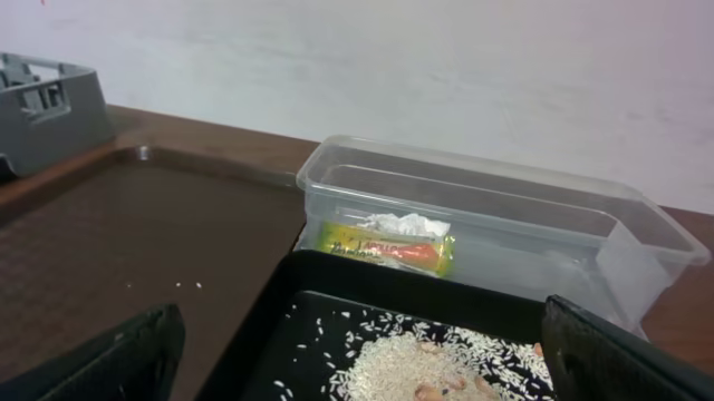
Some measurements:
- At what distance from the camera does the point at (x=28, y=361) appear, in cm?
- approx. 24.6 cm
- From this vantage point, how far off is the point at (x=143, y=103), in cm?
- approx. 67.5 cm
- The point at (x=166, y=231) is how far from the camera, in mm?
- approx. 379 mm
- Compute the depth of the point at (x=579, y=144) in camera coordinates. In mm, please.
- approx. 544 mm
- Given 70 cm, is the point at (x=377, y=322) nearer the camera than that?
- yes
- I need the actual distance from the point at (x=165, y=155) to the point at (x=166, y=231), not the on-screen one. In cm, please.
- approx. 18.1 cm
